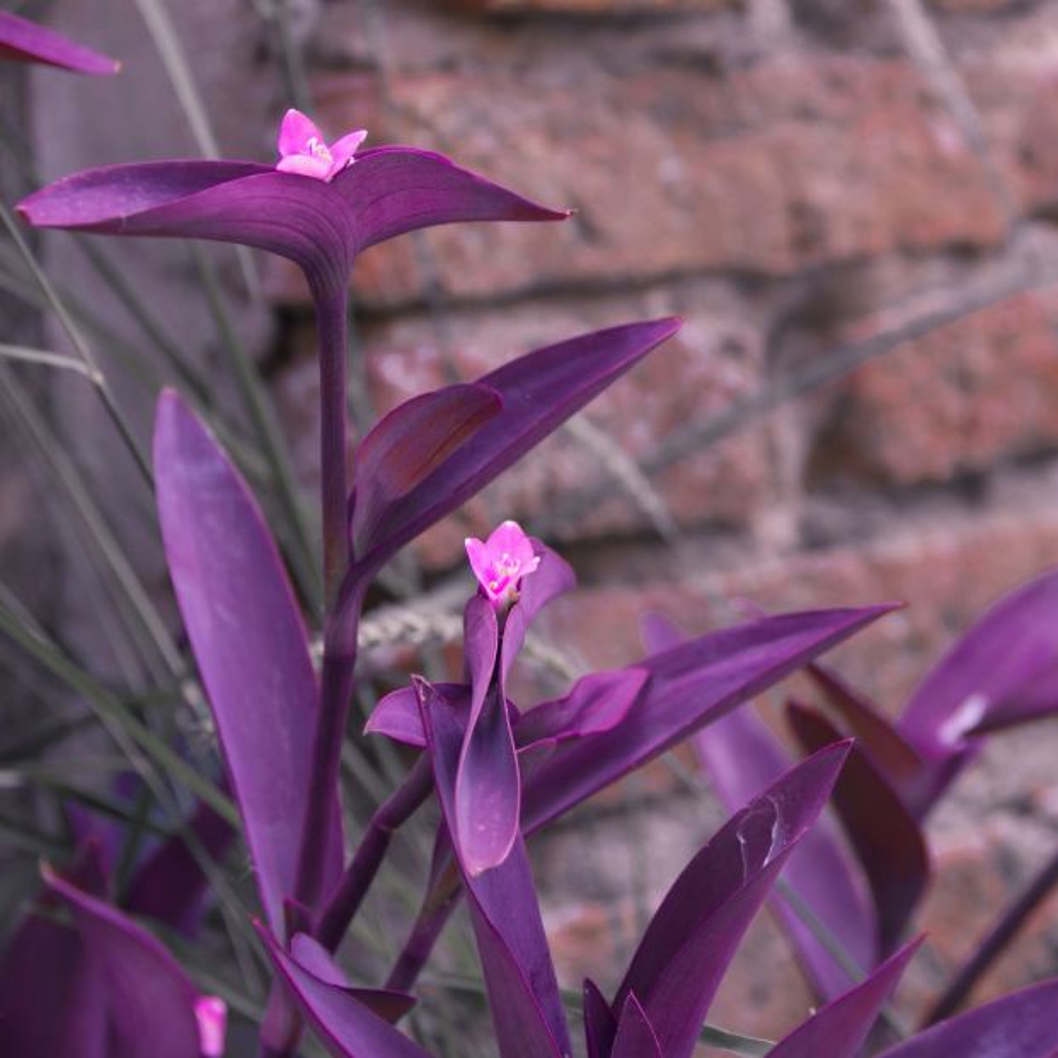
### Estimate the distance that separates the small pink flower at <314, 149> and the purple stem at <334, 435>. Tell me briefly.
Estimated: 6.8 centimeters.

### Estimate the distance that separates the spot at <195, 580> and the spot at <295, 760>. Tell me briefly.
Estimated: 5.9 centimeters.

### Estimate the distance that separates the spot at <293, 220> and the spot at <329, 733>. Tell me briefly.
Estimated: 13.6 centimeters.

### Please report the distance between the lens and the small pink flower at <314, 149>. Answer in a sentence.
The depth is 49.4 centimeters.

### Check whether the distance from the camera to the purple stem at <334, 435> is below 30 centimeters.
no

